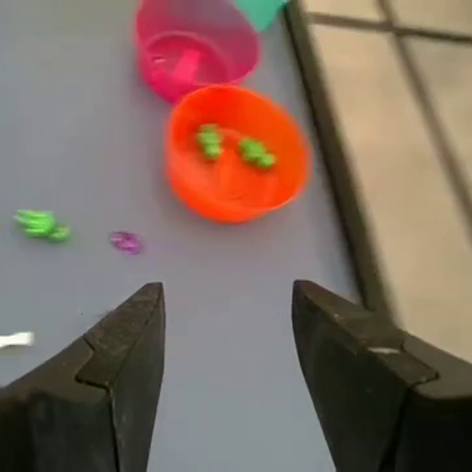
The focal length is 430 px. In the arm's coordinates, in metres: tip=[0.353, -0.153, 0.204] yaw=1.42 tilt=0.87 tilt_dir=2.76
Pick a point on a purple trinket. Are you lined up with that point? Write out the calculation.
Purple trinket: at (125, 241)
Where the gripper would land, going straight down: (122, 396)
Gap right in the image ~ -0.007 m
Gap up in the image ~ 0.111 m
Image right, in the arm's axes = (cos(yaw), sin(yaw)) = (cos(1.42), sin(1.42)) = (0.150, 0.989)
Image up, in the arm's axes = (-sin(yaw), cos(yaw)) = (-0.989, 0.150)
Move = gap right * image right + gap up * image up = -0.007 * (0.150, 0.989) + 0.111 * (-0.989, 0.150) = (-0.111, 0.010) m
Goal = tip + move = (0.353, -0.153) + (-0.111, 0.010) = (0.242, -0.143) m
Distance to move = sqrt((-0.111)**2 + 0.010**2) = 0.111 m
Lined up (within 0.02 m)? 0.111 >= 0.02, so no
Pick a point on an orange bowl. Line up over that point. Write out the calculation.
Orange bowl: at (230, 190)
Where the gripper would land, going straight down: (122, 396)
Gap right in the image ~ 0.079 m
Gap up in the image ~ 0.169 m
Image right, in the arm's axes = (cos(yaw), sin(yaw)) = (cos(1.42), sin(1.42)) = (0.150, 0.989)
Image up, in the arm's axes = (-sin(yaw), cos(yaw)) = (-0.989, 0.150)
Move = gap right * image right + gap up * image up = 0.079 * (0.150, 0.989) + 0.169 * (-0.989, 0.150) = (-0.155, 0.103) m
Goal = tip + move = (0.353, -0.153) + (-0.155, 0.103) = (0.198, -0.050) m
Distance to move = sqrt((-0.155)**2 + 0.103**2) = 0.186 m
Lined up before moving (within 0.02 m)? 0.186 >= 0.02, so no
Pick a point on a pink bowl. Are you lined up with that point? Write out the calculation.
Pink bowl: at (197, 41)
Where the gripper would land, going straight down: (122, 396)
Gap right in the image ~ 0.047 m
Gap up in the image ~ 0.336 m
Image right, in the arm's axes = (cos(yaw), sin(yaw)) = (cos(1.42), sin(1.42)) = (0.150, 0.989)
Image up, in the arm's axes = (-sin(yaw), cos(yaw)) = (-0.989, 0.150)
Move = gap right * image right + gap up * image up = 0.047 * (0.150, 0.989) + 0.336 * (-0.989, 0.150) = (-0.325, 0.097) m
Goal = tip + move = (0.353, -0.153) + (-0.325, 0.097) = (0.028, -0.056) m
Distance to move = sqrt((-0.325)**2 + 0.097**2) = 0.339 m
Lined up (within 0.02 m)? 0.339 >= 0.02, so no
